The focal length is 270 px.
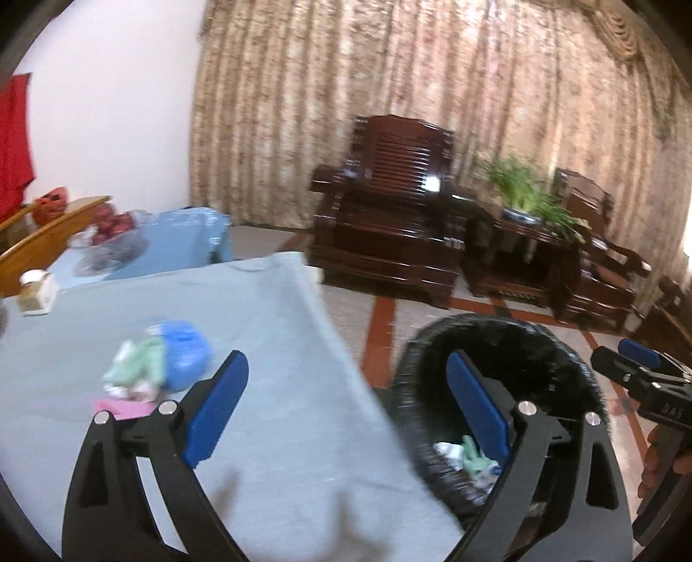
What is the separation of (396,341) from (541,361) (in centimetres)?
78.1

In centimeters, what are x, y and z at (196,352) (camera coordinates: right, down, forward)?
(-17.7, 8.1, 26.7)

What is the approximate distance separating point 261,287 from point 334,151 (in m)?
1.75

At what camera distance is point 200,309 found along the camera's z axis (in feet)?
1.22

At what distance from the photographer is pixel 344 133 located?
69.81 inches

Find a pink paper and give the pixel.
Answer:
(123,409)

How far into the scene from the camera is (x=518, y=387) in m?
0.38

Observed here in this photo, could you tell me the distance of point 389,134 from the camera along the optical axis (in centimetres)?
161.1

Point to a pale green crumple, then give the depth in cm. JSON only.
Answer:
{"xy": [134, 365], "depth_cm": 19.8}

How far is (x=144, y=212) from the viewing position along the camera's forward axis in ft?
1.87

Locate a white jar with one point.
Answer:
(37, 292)

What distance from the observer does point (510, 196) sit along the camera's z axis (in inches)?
52.86

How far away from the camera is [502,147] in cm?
153.9

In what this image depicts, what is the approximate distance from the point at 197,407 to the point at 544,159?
2355 millimetres

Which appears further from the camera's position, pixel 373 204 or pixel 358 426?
pixel 373 204

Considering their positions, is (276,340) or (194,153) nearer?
(276,340)

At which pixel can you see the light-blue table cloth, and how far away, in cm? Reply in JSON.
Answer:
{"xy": [268, 329], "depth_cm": 35.9}

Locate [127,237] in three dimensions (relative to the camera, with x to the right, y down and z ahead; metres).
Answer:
(-0.524, -0.108, 0.464)

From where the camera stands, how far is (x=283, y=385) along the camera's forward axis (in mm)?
281

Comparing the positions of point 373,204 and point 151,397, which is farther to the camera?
point 373,204

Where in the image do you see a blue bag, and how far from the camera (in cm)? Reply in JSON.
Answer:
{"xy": [186, 355], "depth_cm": 25.4}

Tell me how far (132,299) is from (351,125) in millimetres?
1868
